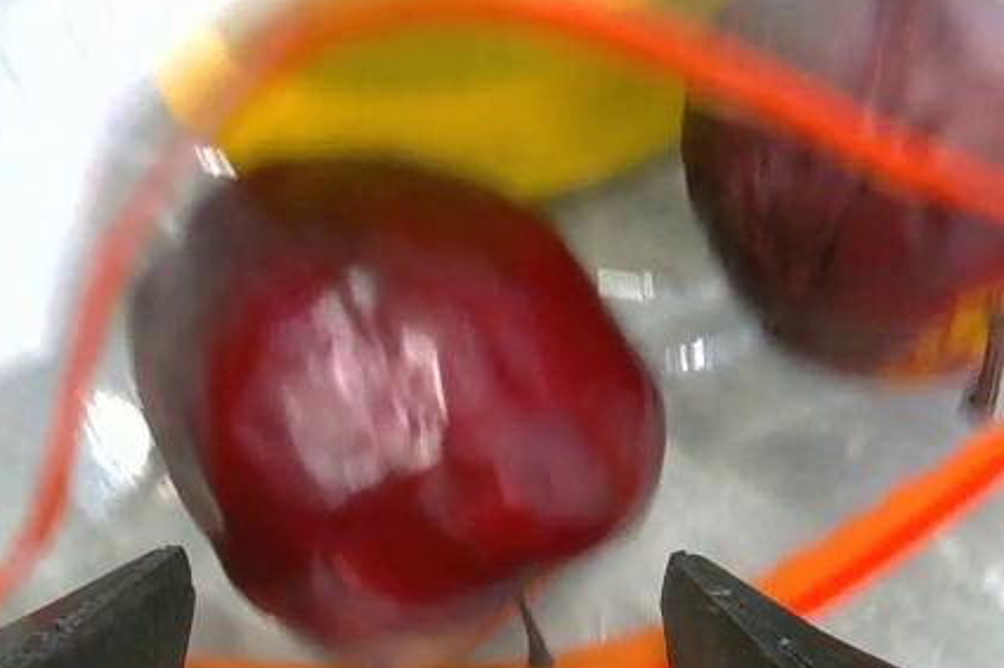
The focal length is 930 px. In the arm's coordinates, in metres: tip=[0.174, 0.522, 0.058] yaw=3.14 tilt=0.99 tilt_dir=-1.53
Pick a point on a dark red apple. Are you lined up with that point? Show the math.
Dark red apple: at (402, 411)
Going straight down, the gripper lands at: (422, 575)
Error right in the image ~ 0.000 m
Error up in the image ~ 0.023 m
Image right, in the arm's axes = (cos(yaw), sin(yaw)) = (cos(3.14), sin(3.14)) = (-1.000, 0.002)
Image up, in the arm's axes = (-sin(yaw), cos(yaw)) = (-0.002, -1.000)
Move = error right * image right + error up * image up = 0.000 * (-1.000, 0.002) + 0.023 * (-0.002, -1.000) = (0.000, -0.023) m
Goal = tip + move = (0.174, 0.522) + (0.000, -0.023) = (0.174, 0.499) m
Length of the move = sqrt(0.000**2 + (-0.023)**2) = 0.023 m
Lined up (within 0.02 m)? 0.023 >= 0.02, so no
